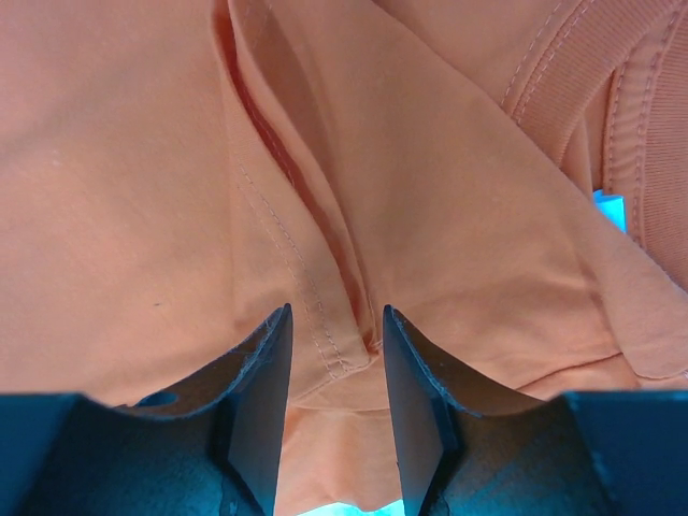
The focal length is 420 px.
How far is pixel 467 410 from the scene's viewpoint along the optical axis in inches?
2.40

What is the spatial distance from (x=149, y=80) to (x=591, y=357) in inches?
7.63

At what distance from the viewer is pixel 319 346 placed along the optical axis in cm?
16.2

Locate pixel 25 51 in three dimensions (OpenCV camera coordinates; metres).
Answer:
(-0.107, -0.070, 0.141)

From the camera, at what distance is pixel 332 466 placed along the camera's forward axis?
0.699 feet

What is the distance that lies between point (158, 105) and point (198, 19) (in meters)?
0.032

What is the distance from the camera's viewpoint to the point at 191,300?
17.9 cm

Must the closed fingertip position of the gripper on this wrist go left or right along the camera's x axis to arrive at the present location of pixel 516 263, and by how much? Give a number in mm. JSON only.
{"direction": "right", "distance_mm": 66}

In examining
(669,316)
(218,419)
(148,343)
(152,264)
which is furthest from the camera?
(148,343)

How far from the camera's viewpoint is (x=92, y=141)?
153mm

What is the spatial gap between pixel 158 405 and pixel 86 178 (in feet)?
0.416

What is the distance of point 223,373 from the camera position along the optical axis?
0.088 m

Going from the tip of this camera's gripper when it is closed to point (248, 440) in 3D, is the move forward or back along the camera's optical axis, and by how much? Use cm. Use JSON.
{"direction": "back", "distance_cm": 7.0}

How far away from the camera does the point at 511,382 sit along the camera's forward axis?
6.96 inches

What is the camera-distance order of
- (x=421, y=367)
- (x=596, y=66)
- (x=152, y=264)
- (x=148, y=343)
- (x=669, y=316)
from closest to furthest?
1. (x=421, y=367)
2. (x=596, y=66)
3. (x=669, y=316)
4. (x=152, y=264)
5. (x=148, y=343)

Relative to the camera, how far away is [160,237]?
0.168m

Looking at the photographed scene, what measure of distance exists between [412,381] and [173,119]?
12.0 cm

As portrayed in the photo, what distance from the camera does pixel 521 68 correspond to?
5.00 inches

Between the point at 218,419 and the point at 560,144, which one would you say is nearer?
the point at 218,419

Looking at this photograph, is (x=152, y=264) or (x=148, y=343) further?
(x=148, y=343)

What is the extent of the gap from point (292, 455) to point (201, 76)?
0.177 m

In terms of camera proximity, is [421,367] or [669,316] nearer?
[421,367]

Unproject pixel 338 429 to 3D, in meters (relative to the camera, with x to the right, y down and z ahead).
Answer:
(-0.002, 0.081, 0.198)

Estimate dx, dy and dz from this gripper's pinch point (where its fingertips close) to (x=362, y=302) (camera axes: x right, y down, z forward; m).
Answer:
(0.010, -0.004, 0.013)

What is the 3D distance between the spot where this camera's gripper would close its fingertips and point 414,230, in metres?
0.043

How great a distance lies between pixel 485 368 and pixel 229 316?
4.32 inches

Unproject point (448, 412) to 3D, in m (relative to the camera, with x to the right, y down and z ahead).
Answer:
(0.016, 0.023, 0.063)
